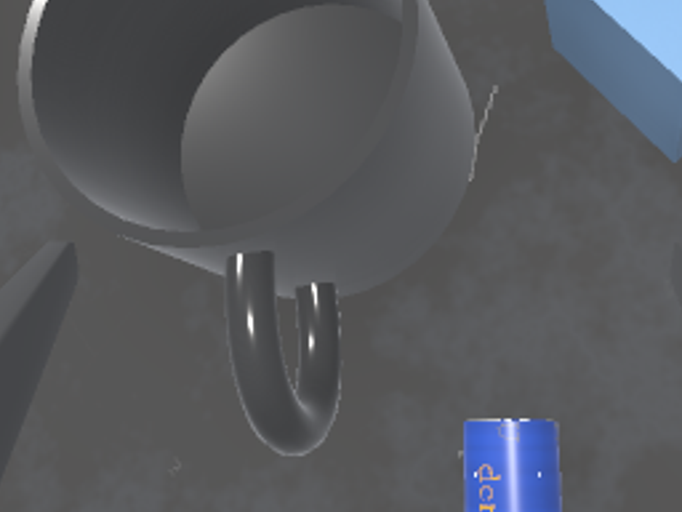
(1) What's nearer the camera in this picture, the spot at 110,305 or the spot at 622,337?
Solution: The spot at 622,337
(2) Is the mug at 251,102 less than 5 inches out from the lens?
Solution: No
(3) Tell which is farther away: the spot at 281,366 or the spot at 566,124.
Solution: The spot at 566,124
